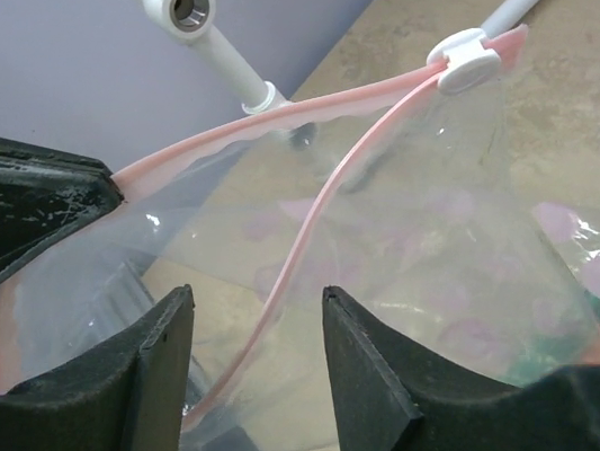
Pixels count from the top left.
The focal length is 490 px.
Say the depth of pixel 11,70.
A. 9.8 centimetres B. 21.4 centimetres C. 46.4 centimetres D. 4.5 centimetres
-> C
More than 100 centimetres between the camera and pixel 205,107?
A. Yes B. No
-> B
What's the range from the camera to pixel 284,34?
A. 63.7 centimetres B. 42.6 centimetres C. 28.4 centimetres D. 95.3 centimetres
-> A
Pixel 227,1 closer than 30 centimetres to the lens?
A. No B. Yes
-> A
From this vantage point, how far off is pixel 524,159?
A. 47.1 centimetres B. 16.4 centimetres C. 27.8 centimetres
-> A
